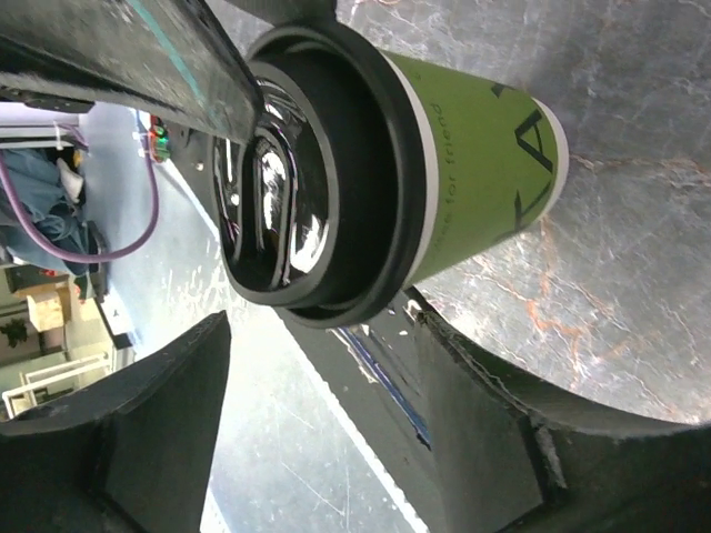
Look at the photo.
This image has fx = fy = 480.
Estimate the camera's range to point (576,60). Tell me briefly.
Approximately 0.187 meters.
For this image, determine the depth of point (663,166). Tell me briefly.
Around 0.173 meters.
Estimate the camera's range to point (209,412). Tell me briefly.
Estimated at 0.118 meters.
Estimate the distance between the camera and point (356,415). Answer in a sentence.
Its depth is about 0.330 meters.
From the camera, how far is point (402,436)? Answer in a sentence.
The depth is 0.299 meters.
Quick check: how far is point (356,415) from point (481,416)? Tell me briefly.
Straight line: 0.257 meters.
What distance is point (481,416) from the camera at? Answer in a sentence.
The depth is 0.085 meters.
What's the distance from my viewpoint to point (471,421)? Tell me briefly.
Somewhere near 0.091 meters.
